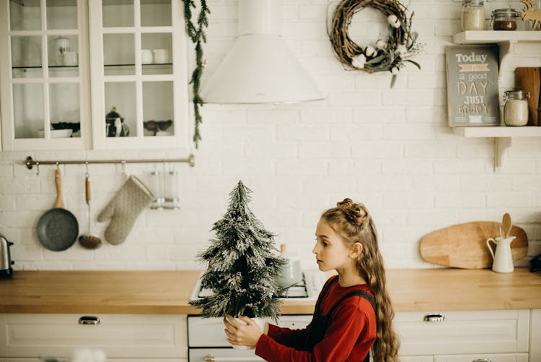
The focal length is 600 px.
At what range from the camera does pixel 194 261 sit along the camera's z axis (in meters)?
3.22

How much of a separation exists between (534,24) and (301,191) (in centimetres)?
143

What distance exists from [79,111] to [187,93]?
0.53 meters

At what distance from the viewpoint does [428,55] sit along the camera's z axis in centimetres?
313

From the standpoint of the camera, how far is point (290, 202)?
3.20 meters

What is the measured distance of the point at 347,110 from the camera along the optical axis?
10.3 ft

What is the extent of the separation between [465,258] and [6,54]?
8.33ft

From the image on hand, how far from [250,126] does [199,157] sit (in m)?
0.32

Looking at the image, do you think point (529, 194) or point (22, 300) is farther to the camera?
point (529, 194)

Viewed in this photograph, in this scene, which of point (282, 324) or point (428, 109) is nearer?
point (282, 324)

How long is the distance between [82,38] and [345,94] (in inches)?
52.8

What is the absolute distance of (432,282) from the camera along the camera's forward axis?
2947 mm

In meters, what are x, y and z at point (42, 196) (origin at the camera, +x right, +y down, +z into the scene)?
(-1.22, 0.08, 3.21)

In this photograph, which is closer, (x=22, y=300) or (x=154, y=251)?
(x=22, y=300)

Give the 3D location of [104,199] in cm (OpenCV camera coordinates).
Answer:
(-89, 10, 321)

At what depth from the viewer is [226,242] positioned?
1930 mm

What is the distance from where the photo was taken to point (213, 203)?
3195 mm

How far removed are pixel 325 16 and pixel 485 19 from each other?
83 cm

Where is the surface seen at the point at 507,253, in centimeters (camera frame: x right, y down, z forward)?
(122, 37, 309)

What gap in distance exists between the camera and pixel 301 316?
266 centimetres

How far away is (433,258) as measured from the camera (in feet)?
10.5
